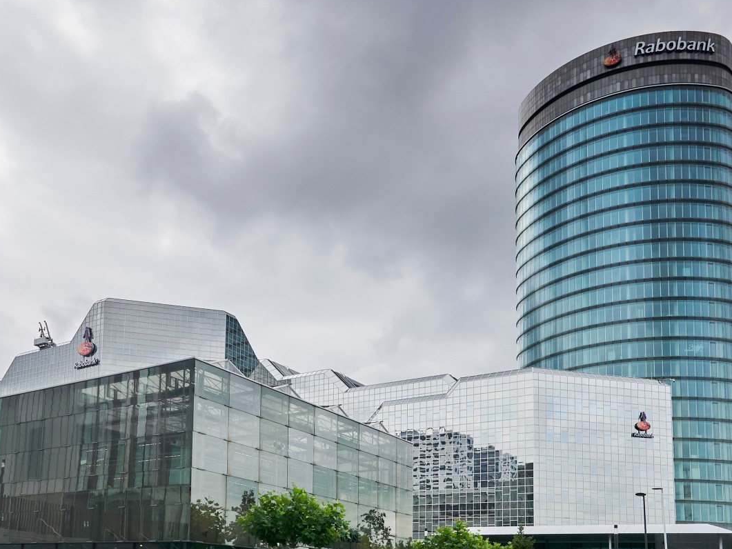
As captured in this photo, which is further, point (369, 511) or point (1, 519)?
point (369, 511)

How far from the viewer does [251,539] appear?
31.4 metres

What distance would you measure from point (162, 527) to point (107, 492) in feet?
10.3

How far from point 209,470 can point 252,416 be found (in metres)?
3.53

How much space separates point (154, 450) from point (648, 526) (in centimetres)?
5423

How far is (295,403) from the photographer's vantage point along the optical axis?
36341 millimetres

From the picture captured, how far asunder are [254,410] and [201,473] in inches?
171

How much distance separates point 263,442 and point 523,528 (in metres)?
47.1

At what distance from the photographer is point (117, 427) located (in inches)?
1223

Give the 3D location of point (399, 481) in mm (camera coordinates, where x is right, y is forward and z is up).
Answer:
(1724, 44597, -10707)

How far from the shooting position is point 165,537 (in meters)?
28.4

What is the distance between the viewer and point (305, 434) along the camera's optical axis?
3668 cm

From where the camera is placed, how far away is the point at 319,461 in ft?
123

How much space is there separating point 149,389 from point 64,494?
545 cm

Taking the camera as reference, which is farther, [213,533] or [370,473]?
[370,473]

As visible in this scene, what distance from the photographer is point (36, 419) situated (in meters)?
33.9

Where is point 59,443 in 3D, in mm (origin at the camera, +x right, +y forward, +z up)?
(-11835, 32756, -6531)

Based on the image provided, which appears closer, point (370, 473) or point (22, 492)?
point (22, 492)

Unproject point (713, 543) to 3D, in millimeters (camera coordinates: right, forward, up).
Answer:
(26820, 68158, -20825)

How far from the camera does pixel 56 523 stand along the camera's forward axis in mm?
31461

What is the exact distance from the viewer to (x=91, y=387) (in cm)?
3250
